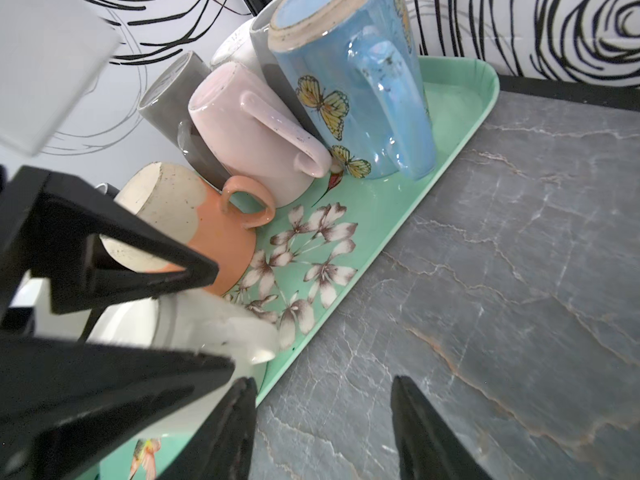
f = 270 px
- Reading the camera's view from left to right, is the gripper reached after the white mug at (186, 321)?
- Yes
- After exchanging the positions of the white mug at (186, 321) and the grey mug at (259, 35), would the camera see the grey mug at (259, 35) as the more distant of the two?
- No
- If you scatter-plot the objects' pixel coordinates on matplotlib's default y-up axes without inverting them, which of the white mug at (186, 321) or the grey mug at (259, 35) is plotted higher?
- The white mug
